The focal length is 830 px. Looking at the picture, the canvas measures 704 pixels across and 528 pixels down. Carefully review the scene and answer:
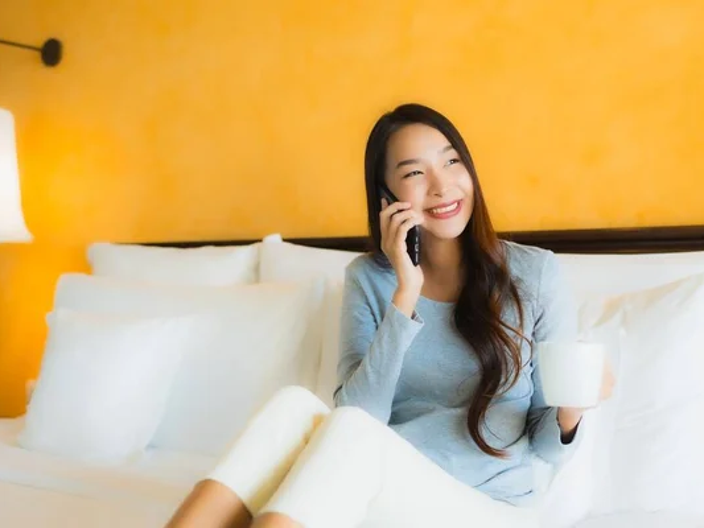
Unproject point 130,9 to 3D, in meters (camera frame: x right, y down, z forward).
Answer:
(-0.75, -0.86, 2.81)

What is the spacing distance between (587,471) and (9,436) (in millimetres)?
1441

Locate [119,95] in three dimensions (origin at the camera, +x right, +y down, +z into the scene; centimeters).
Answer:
(-79, -57, 284)

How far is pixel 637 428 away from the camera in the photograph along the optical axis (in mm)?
1487

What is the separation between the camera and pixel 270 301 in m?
2.02

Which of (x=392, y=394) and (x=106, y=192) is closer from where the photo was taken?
(x=392, y=394)

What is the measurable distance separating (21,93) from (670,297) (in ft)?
8.17

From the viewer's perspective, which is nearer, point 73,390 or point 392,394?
point 392,394

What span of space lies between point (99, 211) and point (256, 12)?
0.92 metres

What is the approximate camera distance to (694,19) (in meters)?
1.80

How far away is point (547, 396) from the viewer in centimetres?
114

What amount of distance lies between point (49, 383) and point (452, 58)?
1280 millimetres

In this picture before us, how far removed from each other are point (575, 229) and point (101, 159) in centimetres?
172

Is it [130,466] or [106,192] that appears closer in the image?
[130,466]

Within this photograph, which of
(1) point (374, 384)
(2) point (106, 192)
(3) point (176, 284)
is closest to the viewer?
(1) point (374, 384)

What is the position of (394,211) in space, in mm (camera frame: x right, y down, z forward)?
(79, -98, 1552)

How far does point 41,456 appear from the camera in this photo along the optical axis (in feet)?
6.18

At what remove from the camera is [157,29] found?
9.00 feet

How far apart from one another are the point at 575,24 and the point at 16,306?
7.49ft

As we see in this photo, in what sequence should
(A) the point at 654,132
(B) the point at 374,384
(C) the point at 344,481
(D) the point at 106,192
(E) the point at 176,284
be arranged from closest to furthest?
(C) the point at 344,481 < (B) the point at 374,384 < (A) the point at 654,132 < (E) the point at 176,284 < (D) the point at 106,192

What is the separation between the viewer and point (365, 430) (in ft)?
3.71

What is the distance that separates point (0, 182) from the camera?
8.95ft

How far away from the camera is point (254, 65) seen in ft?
8.29
